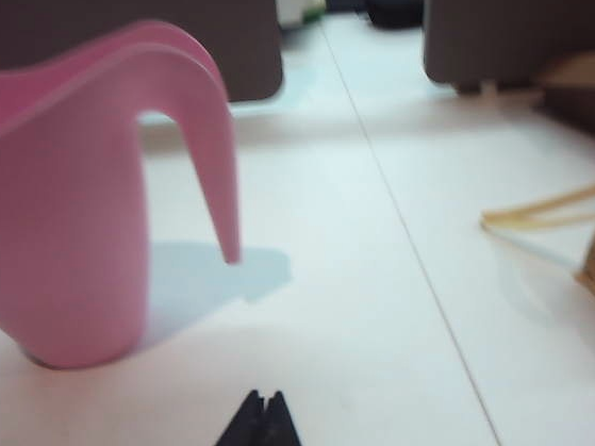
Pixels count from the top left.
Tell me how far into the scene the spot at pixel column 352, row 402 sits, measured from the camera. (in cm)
31.8 cm.

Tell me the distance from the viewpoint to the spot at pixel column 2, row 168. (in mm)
241 mm.

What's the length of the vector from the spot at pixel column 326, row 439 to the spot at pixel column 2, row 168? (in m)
0.234 m.

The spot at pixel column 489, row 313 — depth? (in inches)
14.7 in.

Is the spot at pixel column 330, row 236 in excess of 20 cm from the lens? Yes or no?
Yes.

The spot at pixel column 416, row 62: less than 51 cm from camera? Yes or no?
No.

